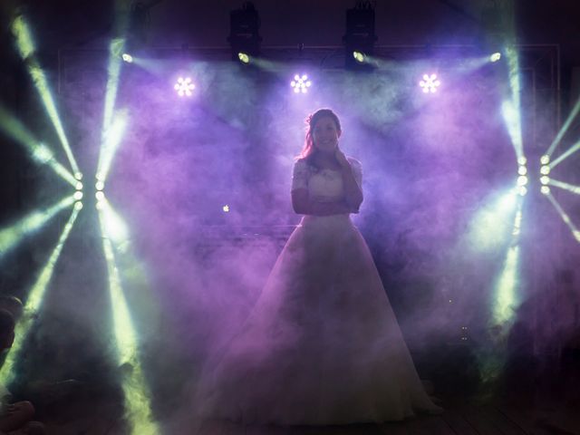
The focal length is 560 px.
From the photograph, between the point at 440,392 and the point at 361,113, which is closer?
the point at 440,392

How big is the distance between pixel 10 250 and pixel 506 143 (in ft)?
15.3

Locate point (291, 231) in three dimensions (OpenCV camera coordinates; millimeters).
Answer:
(13, 132, 5305)

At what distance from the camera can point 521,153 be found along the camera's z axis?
5105mm

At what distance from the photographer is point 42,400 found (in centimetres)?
364

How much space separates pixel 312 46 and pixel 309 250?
2.77 metres

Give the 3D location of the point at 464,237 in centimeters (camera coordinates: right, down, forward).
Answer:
(167, 20, 539)

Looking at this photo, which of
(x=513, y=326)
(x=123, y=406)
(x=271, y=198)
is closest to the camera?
(x=123, y=406)

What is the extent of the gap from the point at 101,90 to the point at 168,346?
8.13ft

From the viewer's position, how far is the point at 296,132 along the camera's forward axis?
5734 mm

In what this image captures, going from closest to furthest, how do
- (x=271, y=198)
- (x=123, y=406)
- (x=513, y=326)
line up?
(x=123, y=406) < (x=513, y=326) < (x=271, y=198)

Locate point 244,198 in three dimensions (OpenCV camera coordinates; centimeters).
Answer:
(-47, -19, 576)

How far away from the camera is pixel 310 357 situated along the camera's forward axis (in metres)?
3.22

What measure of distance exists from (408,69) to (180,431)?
12.6 ft

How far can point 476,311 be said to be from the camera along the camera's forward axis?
16.6 feet

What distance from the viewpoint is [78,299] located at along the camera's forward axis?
16.7ft

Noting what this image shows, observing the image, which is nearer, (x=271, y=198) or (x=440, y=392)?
(x=440, y=392)

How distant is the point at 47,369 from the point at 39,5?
3.22m

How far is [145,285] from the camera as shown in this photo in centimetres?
523

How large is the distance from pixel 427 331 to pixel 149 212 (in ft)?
9.26

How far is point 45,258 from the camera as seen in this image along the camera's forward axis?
520cm

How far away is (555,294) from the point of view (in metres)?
4.89
